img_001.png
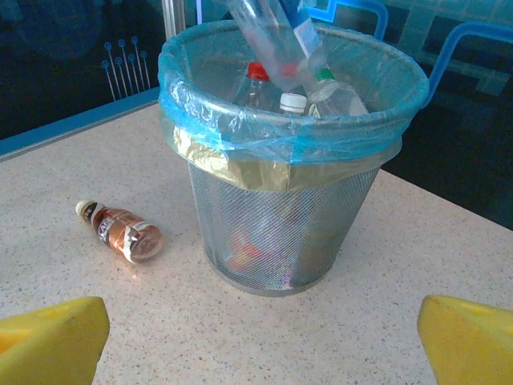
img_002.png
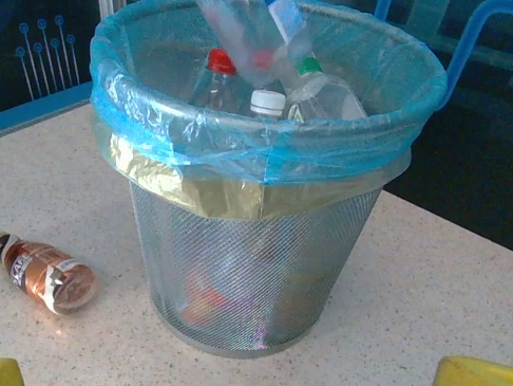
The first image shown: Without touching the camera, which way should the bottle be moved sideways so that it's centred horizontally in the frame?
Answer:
Right.
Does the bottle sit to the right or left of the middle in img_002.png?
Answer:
Left.
